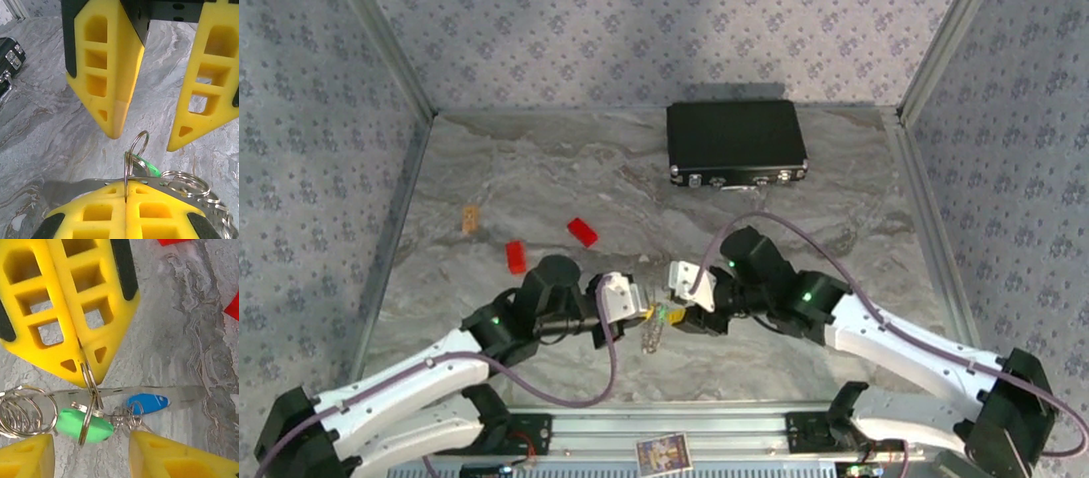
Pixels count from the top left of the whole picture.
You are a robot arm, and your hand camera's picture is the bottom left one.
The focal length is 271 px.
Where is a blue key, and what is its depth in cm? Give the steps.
Position in the image: (148, 403)
Endpoints: (126, 407), (168, 399)
Apparent size = sqrt((168 - 126)^2 + (407 - 399)^2) = 43 px
Physical size ≈ 4.5 cm
Depth = focal length * physical size / apparent size = 271 * 4.5 / 43 = 28.4 cm
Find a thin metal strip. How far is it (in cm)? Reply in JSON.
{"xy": [178, 395], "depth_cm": 29.1}
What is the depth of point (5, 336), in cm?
9.1
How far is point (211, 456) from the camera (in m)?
0.071
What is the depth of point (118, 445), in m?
0.261
